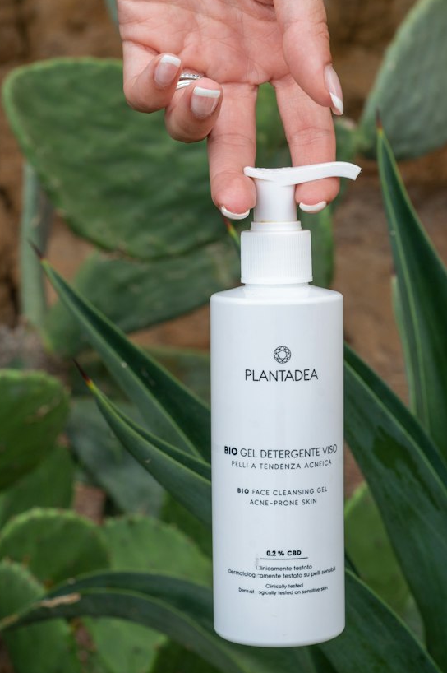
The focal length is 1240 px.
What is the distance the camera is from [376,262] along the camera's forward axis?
2529 mm

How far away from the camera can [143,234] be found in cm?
153

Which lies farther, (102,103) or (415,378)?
(102,103)

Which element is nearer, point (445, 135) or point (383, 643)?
point (383, 643)

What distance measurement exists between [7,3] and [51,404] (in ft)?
4.76

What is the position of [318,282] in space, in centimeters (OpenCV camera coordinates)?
(11, -6, 146)

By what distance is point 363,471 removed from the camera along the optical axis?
745 mm

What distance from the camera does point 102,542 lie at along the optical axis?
4.25 ft

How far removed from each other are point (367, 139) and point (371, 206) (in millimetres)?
954

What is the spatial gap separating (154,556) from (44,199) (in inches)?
30.9

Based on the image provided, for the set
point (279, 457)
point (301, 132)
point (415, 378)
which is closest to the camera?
point (279, 457)

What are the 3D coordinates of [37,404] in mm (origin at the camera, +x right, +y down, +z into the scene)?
(-195, 70, 1315)

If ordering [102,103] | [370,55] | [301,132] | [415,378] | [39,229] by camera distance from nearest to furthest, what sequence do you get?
1. [301,132]
2. [415,378]
3. [102,103]
4. [39,229]
5. [370,55]

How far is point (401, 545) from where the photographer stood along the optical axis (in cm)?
77

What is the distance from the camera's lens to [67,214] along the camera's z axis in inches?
59.3

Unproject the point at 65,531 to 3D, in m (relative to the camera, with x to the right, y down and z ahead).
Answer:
(-0.16, 0.20, 1.29)

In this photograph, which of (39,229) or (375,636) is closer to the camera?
(375,636)

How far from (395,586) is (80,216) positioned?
62 cm

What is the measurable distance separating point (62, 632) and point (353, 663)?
0.49 m

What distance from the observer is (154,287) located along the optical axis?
1711mm

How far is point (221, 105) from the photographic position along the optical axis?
0.74 m

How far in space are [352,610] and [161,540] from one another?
22.9 inches

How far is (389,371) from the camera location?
8.38 feet
